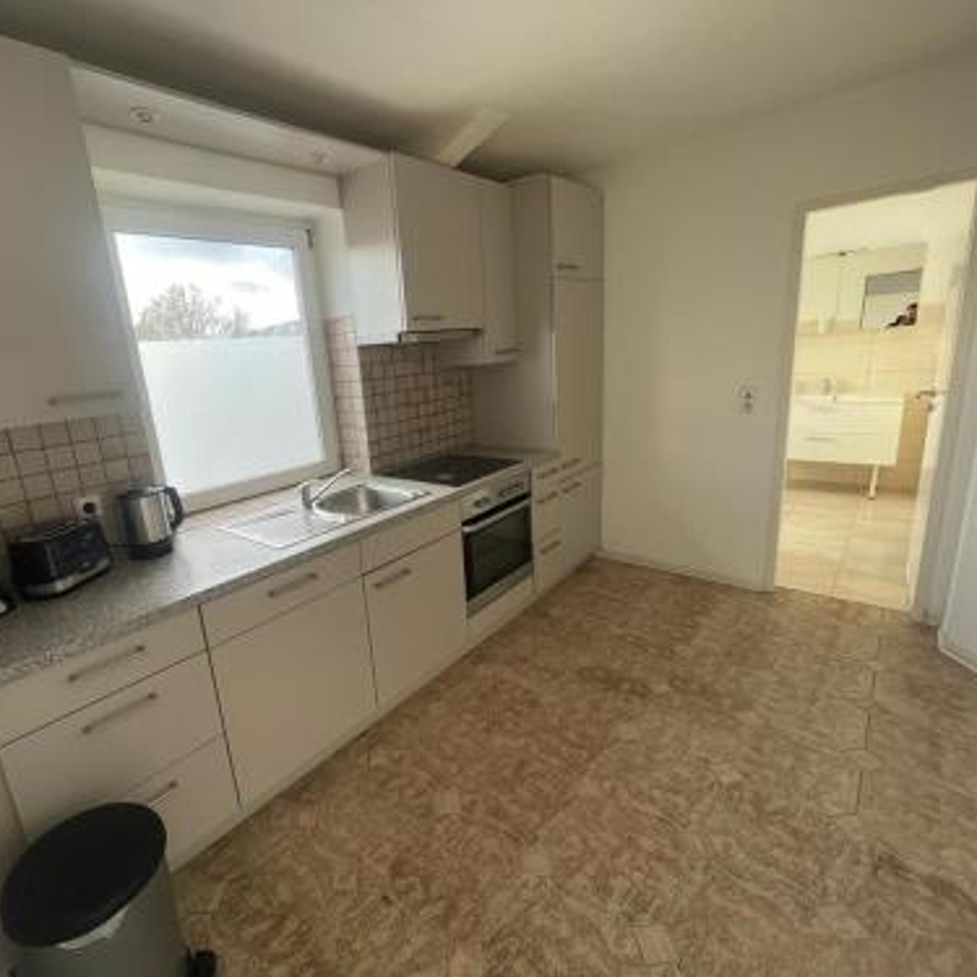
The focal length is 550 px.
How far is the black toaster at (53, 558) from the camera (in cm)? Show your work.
Opposite edges: (11, 574), (109, 544)
Actual span ≈ 27.8 cm
Span in the image = √((109 − 11)² + (574 − 544)²) = 102 px
Depth = focal length × actual span ÷ span in the image = 550 × 27.8 ÷ 102 = 149.9 cm
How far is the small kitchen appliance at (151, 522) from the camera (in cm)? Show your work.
Opposite edges: (150, 485), (150, 559)
Actual span ≈ 23.3 cm
Span in the image = 559 − 485 = 74 px
Depth = focal length × actual span ÷ span in the image = 550 × 23.3 ÷ 74 = 173.2 cm
